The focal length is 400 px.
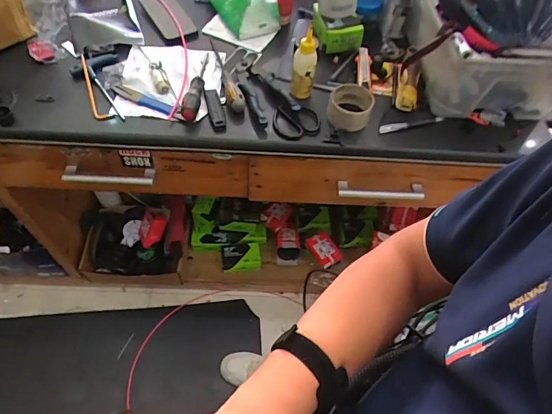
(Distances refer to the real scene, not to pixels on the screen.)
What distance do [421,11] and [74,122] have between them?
0.800 metres

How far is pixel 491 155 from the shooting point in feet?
2.599

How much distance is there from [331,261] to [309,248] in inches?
3.48

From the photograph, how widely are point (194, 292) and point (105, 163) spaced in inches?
30.18

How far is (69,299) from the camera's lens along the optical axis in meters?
1.430

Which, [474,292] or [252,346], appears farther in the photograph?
[252,346]

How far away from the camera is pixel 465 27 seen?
2.444 ft

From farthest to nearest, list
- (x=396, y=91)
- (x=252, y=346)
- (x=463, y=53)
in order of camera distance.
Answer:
(x=252, y=346) > (x=396, y=91) > (x=463, y=53)

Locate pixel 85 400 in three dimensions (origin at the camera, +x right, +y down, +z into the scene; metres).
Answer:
(-0.638, 0.645, 1.347)

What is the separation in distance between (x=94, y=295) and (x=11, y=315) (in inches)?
11.12

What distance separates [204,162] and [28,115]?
329 millimetres

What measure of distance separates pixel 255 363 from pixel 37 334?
2.443ft

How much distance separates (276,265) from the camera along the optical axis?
1.448 m

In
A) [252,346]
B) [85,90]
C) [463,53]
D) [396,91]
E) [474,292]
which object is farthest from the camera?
[252,346]

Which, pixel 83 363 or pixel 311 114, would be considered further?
pixel 83 363

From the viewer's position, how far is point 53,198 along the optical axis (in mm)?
1216

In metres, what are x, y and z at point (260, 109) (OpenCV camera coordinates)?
(-0.029, -0.183, 0.756)

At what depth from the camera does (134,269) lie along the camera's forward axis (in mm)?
1269

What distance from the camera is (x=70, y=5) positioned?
0.856 meters

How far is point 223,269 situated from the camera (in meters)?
1.387

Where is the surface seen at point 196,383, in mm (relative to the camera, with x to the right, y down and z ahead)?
(-259, 575, 1311)

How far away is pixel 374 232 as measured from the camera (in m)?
1.394
